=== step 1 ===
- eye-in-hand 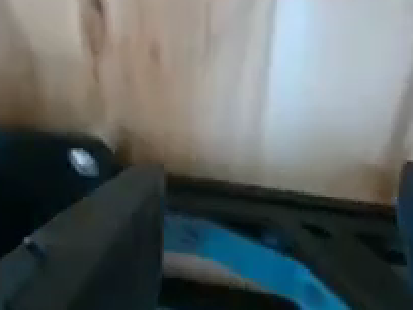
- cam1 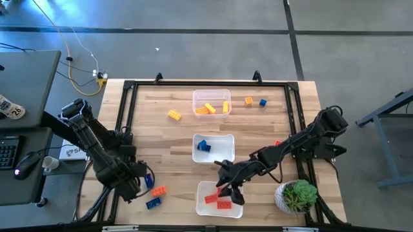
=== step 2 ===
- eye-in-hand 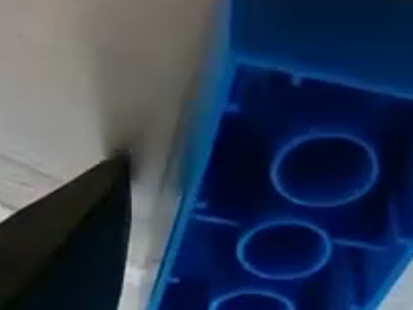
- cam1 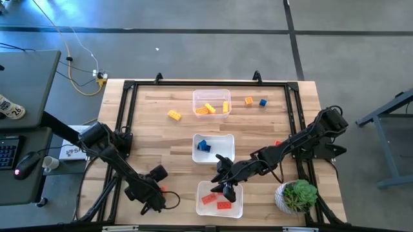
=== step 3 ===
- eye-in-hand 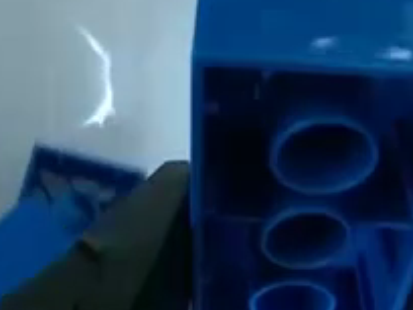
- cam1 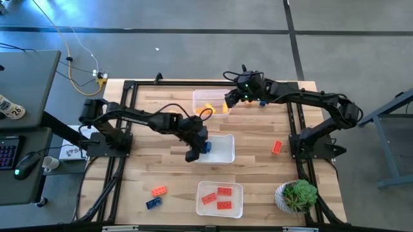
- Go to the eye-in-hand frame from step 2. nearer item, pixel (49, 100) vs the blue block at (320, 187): blue block at (320, 187)
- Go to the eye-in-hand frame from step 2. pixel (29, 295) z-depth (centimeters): 6.5
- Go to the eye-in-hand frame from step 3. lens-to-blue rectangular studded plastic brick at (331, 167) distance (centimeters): 7.7
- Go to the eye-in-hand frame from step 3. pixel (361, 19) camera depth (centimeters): 7.0
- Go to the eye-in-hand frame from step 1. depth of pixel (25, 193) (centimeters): 26.8
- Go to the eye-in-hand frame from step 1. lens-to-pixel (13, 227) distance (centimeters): 26.1
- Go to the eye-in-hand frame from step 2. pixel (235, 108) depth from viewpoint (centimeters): 7.8
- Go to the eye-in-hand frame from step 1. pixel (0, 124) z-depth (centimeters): 28.8
